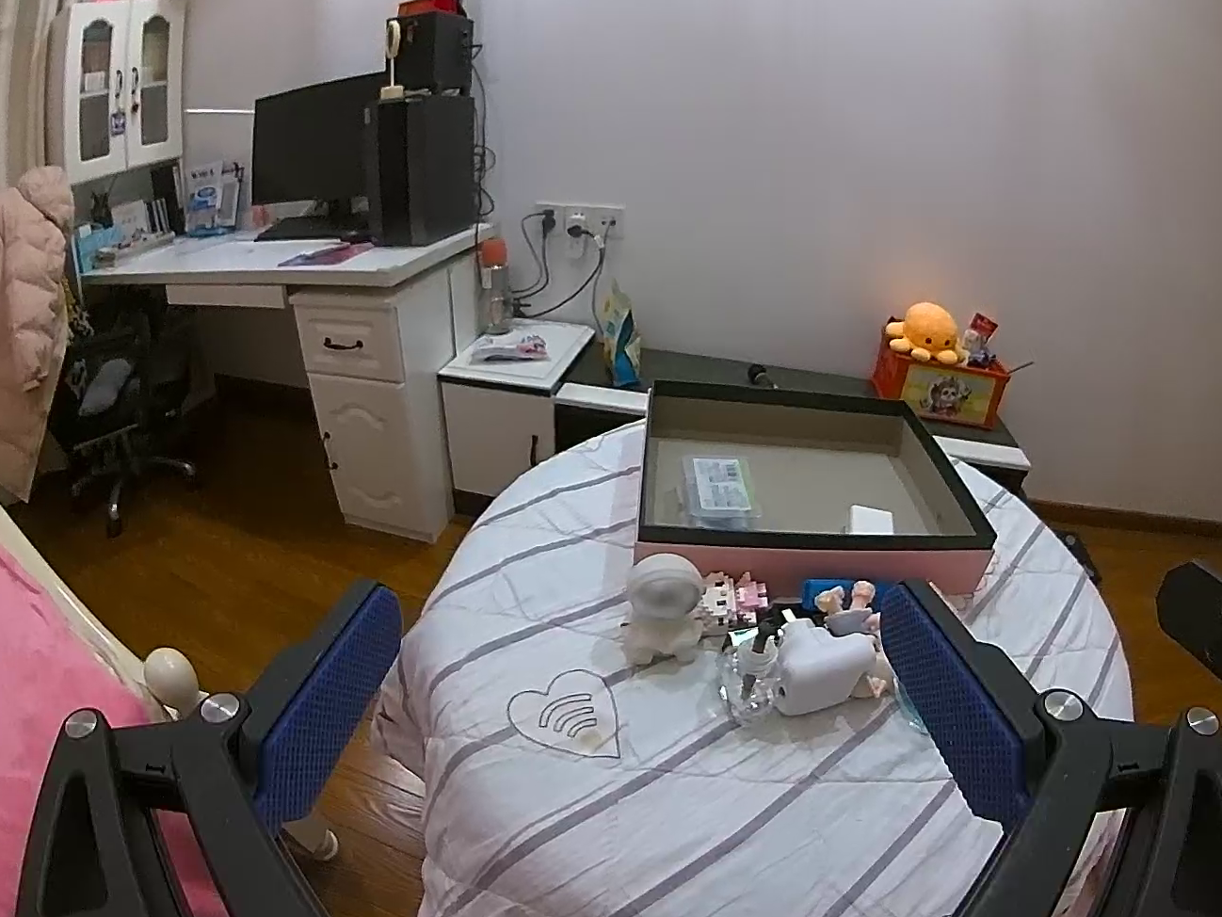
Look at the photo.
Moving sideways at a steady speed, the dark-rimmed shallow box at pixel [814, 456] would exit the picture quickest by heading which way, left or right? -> right
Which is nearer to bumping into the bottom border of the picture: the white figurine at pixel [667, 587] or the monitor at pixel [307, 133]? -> the white figurine
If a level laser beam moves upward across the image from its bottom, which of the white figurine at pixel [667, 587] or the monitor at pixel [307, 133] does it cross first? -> the white figurine
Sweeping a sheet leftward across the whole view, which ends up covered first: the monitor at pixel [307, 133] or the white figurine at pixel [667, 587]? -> the white figurine
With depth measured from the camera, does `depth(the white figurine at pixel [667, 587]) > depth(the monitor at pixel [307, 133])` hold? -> no
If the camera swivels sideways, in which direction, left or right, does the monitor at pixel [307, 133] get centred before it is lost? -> left
